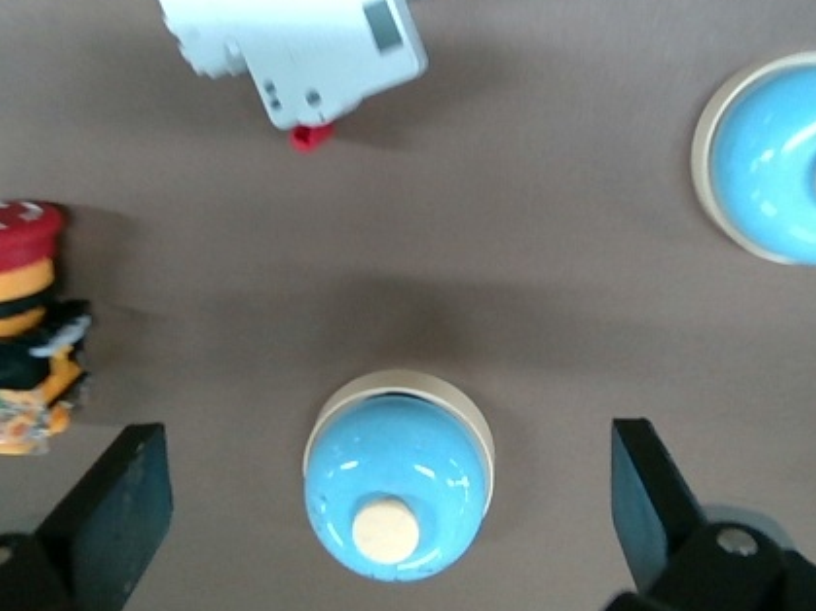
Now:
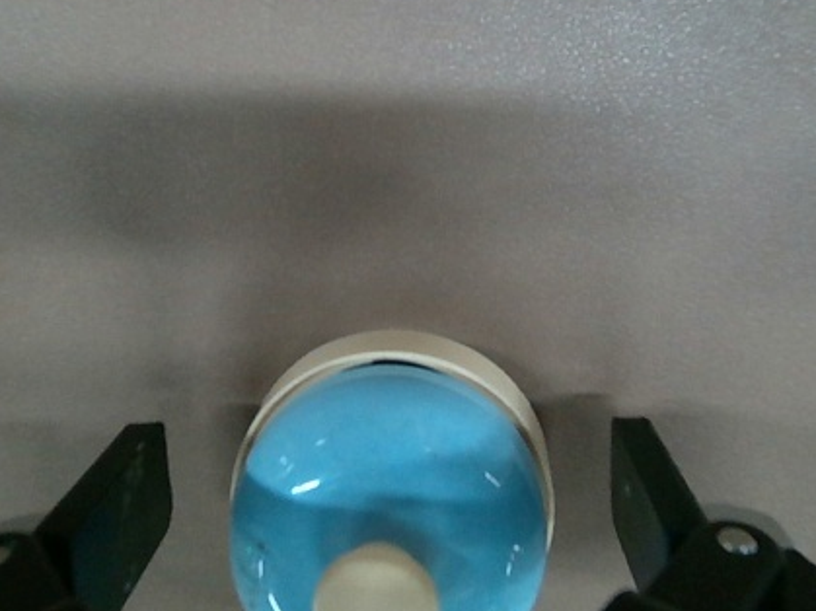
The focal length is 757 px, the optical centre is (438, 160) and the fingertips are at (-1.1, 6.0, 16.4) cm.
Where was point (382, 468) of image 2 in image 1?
[390, 455]
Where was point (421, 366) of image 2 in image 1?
[414, 396]
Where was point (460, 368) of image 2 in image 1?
[438, 398]
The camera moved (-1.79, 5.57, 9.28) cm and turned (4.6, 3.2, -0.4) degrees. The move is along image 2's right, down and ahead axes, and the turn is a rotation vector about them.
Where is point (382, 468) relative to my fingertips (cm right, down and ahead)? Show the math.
Match in image 1: (390, 455)
Lens distortion: small
Corrected for the turn = (390, 455) rotated by (-4.6, -3.2, 0.4) degrees = (342, 529)
Disparity in y = 529 − 468 = 61 px
Pixels from centre = 529 − 160 = 369 px
Depth = (focal length × move down − pixels from centre × move ahead) / disparity = (757 × 5.57 − 369 × 9.28) / 61 = (4216.49 − 3424.32) / 61 = 792.17 / 61 = 13.0 cm
Right of the camera = (x − centre x) × depth / focal length = (382 − 438) × 13.0 / 757 = -1.0 cm
Down from the camera = (y − centre y) × depth / focal length = (468 − 160) × 13.0 / 757 = 5.3 cm
Offset = (right, down, depth) − fingertips = (-1.0, 5.3, 13.0) − (-1.1, 6.0, 16.4) = (0.1, -0.7, -3.4) cm
Between the fingers? maybe
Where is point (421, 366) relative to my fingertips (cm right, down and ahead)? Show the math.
Match in image 1: (414, 396)
Lens distortion: small
Corrected for the turn = (414, 396) rotated by (-4.6, -3.2, 0.4) degrees = (368, 465)
Disparity in y = 465 − 366 = 99 px
Pixels from centre = 465 − 160 = 305 px
Depth = (focal length × move down − pixels from centre × move ahead) / disparity = (757 × 5.57 − 305 × 9.28) / 99 = (4216.49 − 2830.4) / 99 = 1386.09 / 99 = 14.0 cm
Right of the camera = (x − centre x) × depth / focal length = (421 − 438) × 14.0 / 757 = -0.3 cm
Down from the camera = (y − centre y) × depth / focal length = (366 − 160) × 14.0 / 757 = 3.8 cm
Offset = (right, down, depth) − fingertips = (-0.3, 3.8, 14.0) − (-1.1, 6.0, 16.4) = (0.8, -2.2, -2.4) cm
Between the fingers? no
